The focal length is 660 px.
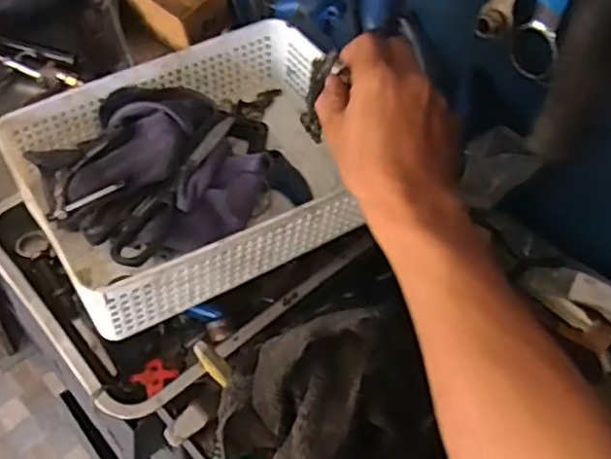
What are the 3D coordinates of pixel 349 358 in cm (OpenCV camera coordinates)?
(3.6, 10.6, 55.0)

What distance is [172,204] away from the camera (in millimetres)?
579

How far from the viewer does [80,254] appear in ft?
1.972

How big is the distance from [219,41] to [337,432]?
409 mm

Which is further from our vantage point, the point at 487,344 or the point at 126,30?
the point at 126,30

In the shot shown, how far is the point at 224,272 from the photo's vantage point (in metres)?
0.554

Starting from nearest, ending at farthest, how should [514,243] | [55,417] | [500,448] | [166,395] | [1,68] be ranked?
1. [500,448]
2. [166,395]
3. [514,243]
4. [1,68]
5. [55,417]

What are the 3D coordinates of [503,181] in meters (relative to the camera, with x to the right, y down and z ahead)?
(0.196, -0.048, 0.673)

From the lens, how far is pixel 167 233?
576mm

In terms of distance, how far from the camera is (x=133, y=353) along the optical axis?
2.009ft

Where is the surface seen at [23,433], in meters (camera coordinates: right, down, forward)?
(-0.630, 0.456, 1.429)

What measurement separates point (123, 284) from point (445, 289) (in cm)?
24.6

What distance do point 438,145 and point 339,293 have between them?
11.83 inches

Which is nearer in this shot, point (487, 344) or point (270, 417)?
point (487, 344)

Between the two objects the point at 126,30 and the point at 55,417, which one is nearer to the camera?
the point at 126,30

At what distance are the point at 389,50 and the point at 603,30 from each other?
6.19 inches

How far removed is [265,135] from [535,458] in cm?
46.0

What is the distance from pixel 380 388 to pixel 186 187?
0.797 ft

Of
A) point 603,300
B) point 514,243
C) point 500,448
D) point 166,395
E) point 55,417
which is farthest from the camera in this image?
point 55,417

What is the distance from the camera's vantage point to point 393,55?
1.517 ft

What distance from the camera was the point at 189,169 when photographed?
0.609 meters

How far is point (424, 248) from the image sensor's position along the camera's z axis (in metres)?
0.393

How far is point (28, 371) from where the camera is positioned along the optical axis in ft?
4.905
